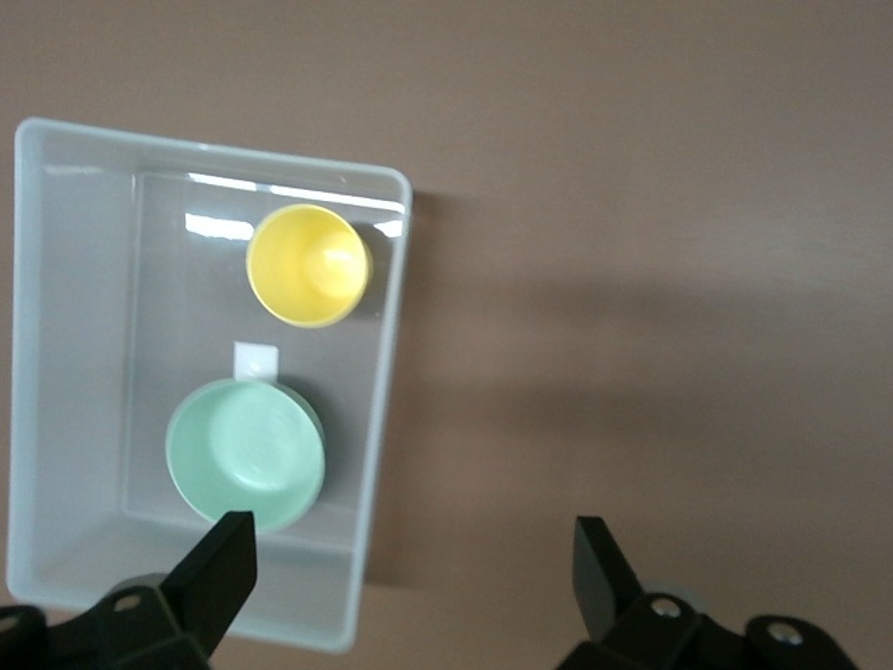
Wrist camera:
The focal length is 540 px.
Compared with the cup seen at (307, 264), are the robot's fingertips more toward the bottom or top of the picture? bottom
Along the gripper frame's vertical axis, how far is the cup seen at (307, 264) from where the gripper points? up by 9.9 centimetres
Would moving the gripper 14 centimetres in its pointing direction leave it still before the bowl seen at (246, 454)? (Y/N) Y
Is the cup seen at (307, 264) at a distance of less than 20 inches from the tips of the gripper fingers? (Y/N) Y
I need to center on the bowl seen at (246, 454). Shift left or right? left
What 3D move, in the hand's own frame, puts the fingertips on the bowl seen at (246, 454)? left by 16.2 centimetres, down by 5.8 centimetres, forward by 28.5 centimetres
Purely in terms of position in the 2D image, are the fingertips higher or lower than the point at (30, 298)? lower
